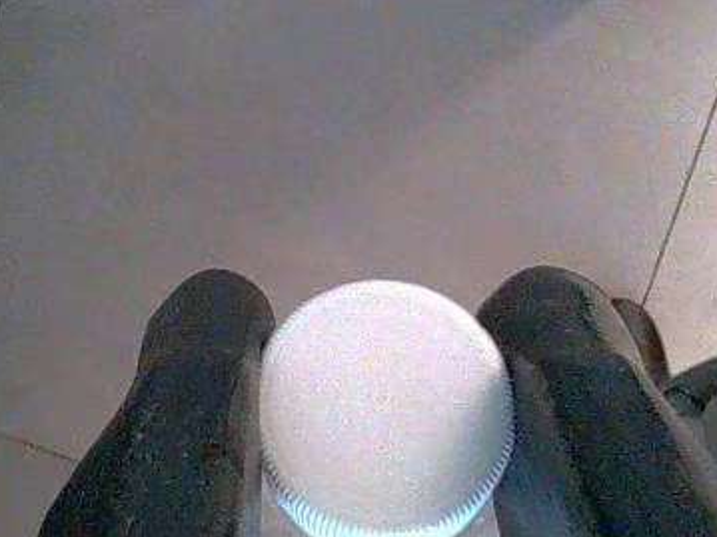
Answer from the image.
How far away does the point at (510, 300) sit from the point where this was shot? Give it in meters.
0.101 m
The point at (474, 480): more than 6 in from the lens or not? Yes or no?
no
